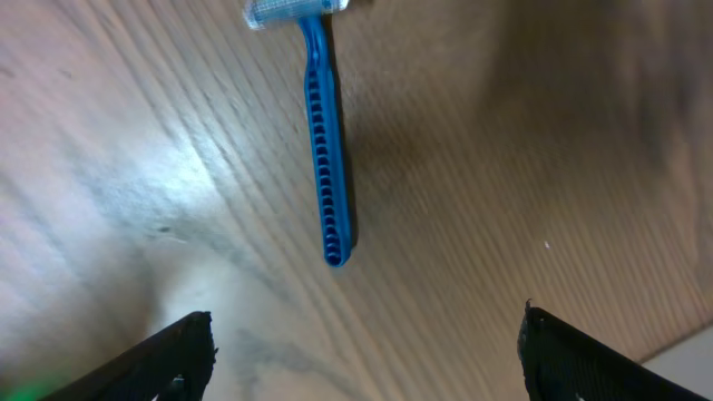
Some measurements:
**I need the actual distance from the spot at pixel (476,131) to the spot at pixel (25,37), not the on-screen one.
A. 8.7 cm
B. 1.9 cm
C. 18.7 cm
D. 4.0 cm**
C.

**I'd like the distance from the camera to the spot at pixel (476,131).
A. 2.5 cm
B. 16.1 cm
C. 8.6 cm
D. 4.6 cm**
B.

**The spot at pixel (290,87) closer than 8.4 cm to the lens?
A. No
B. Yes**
A.

